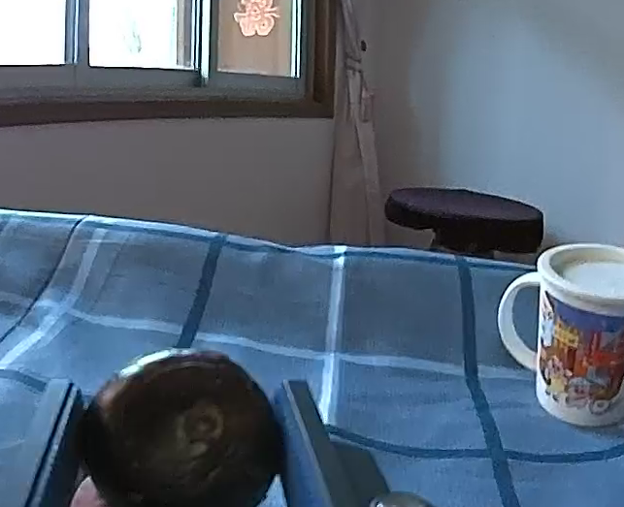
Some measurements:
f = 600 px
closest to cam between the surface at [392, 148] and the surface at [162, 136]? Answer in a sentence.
Out of the surface at [392, 148] and the surface at [162, 136], closest to the camera is the surface at [162, 136].
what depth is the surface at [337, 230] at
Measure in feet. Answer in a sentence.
Relative to the camera, the surface at [337, 230] sits at a depth of 8.8 feet.
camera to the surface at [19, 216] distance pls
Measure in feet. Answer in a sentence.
The distance from the camera to the surface at [19, 216] comes out to 1.7 feet.
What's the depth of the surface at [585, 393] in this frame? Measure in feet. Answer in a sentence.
From where the picture was taken, the surface at [585, 393] is about 1.1 feet away.
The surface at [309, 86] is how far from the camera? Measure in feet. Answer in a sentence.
The image puts the surface at [309, 86] at a depth of 8.1 feet.
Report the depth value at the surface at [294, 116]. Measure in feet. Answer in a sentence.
The distance between the lens and the surface at [294, 116] is 7.7 feet.
